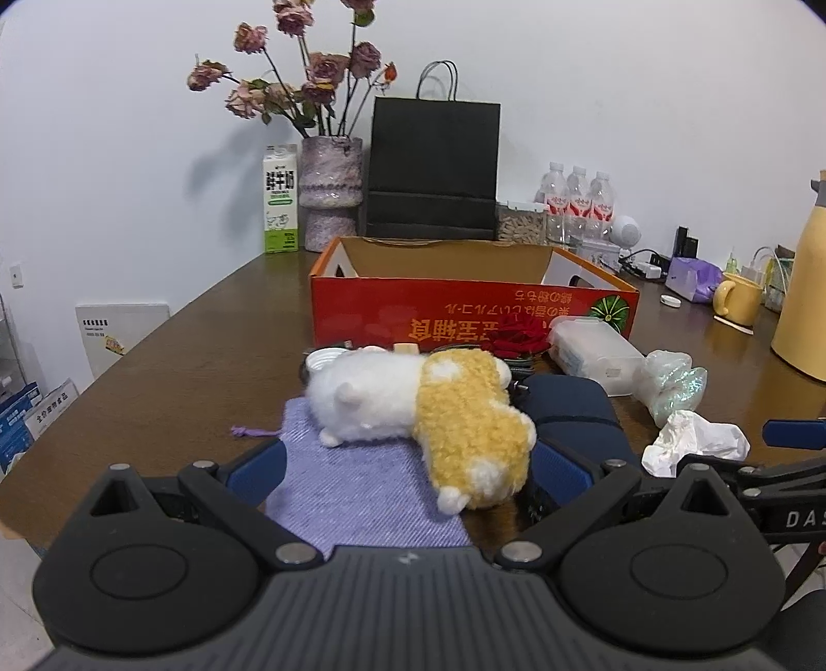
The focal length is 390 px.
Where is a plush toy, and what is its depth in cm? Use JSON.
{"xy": [477, 441], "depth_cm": 17.3}
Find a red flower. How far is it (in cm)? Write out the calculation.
Location: (520, 336)
Opposite edges: (488, 336), (548, 334)
Size in the image = √((548 - 488)² + (336 - 334)²) = 60 px
Physical size ≈ 4.9 cm
Depth = focal length · physical size / size in the image = 390 · 4.9 / 60 = 31.9 cm
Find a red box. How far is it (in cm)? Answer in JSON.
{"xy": [431, 294], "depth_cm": 32.8}
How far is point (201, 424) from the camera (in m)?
0.242
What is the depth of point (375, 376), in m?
0.214
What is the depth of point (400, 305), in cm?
33.0
